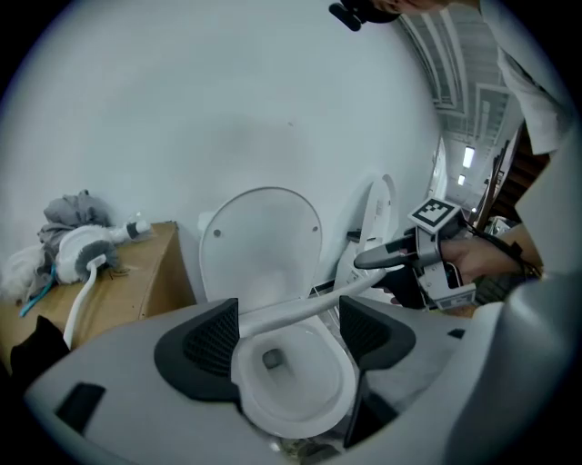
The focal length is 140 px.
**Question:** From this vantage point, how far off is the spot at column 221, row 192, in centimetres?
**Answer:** About 44.6 cm

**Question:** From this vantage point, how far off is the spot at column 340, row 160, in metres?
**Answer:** About 0.628 m

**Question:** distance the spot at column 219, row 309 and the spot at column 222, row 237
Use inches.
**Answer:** About 9.7 in

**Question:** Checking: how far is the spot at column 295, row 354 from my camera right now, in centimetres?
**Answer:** About 44.8 cm

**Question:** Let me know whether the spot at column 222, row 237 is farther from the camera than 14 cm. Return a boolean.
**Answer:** True

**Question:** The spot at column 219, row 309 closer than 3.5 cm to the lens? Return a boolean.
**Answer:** False

